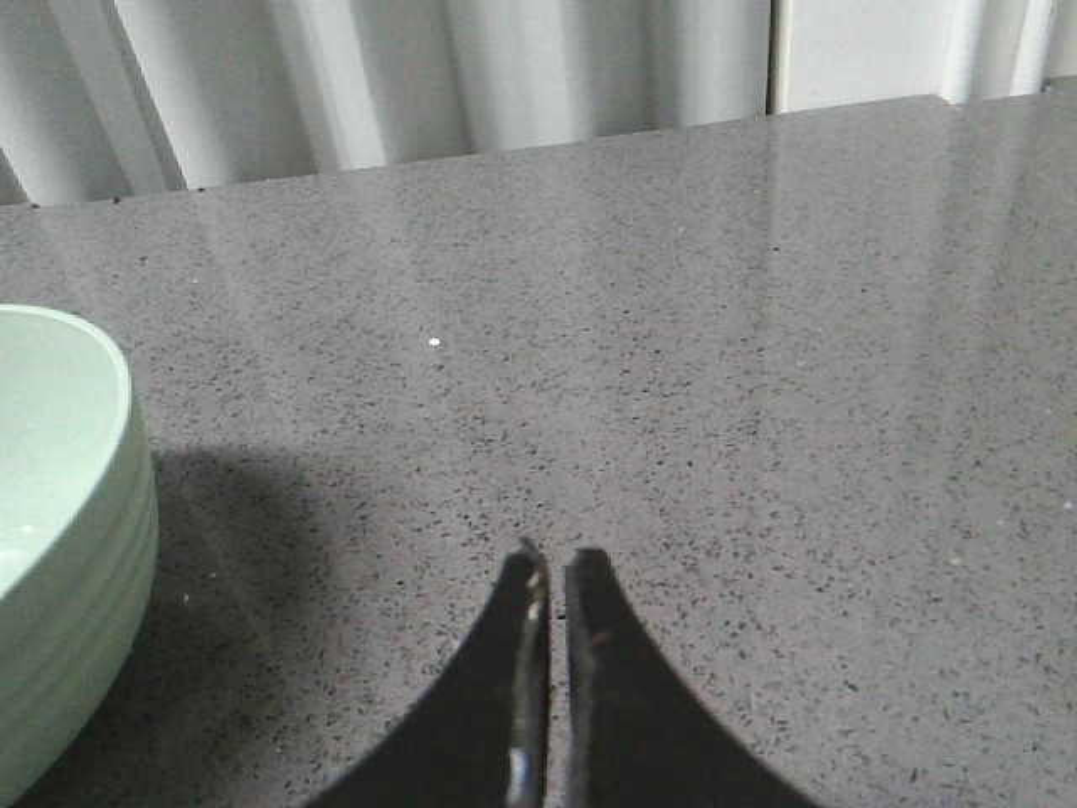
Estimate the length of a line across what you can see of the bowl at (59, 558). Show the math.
Physical size: about 12.6 cm
Opposite edges: (79, 318), (79, 733)
Size in the image = 733 - 318 = 415 px
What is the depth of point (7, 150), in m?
0.633
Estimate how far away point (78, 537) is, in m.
0.196
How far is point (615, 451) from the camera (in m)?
0.336
